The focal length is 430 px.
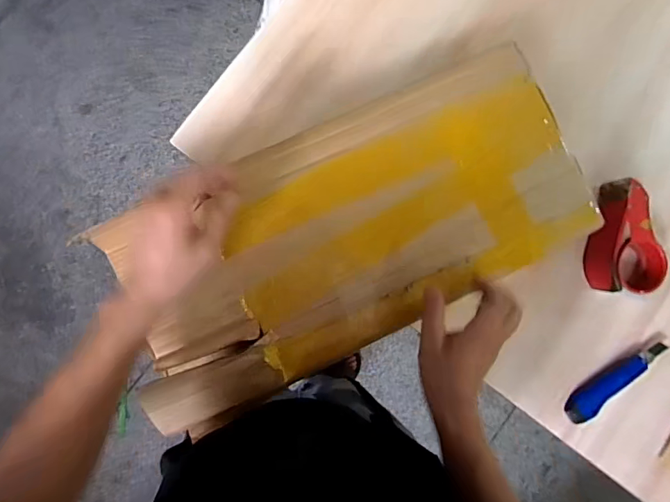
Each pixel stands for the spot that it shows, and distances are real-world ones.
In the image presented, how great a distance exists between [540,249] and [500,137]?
0.463ft

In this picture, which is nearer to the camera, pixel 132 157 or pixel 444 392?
pixel 444 392

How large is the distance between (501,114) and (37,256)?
1.33 meters

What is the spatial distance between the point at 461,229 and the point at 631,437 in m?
0.49

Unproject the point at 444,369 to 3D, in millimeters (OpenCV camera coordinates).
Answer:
(109, 119, 447)

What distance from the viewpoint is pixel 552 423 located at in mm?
674

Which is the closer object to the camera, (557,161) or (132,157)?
(557,161)

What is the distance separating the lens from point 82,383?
34.8 cm

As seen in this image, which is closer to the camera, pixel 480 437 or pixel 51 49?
pixel 480 437

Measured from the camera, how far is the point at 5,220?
1.23 m

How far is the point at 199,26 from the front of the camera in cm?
135.2

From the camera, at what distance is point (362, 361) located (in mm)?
1476

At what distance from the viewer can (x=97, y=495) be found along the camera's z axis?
1228 millimetres

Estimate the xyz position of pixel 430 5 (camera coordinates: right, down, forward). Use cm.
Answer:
(14.3, -37.2, 66.7)

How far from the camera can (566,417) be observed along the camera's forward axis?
2.219ft

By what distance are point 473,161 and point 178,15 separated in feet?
4.07

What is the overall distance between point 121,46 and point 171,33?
0.16 m

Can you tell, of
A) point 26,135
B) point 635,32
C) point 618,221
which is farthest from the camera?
point 26,135

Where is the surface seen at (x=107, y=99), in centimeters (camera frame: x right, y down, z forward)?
(-71.4, -47.5, 130.7)

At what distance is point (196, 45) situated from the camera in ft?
4.40

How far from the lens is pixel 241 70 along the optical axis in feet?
2.00

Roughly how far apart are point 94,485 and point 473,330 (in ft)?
4.38

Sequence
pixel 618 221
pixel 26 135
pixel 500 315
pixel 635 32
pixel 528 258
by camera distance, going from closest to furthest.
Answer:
pixel 500 315
pixel 528 258
pixel 618 221
pixel 635 32
pixel 26 135
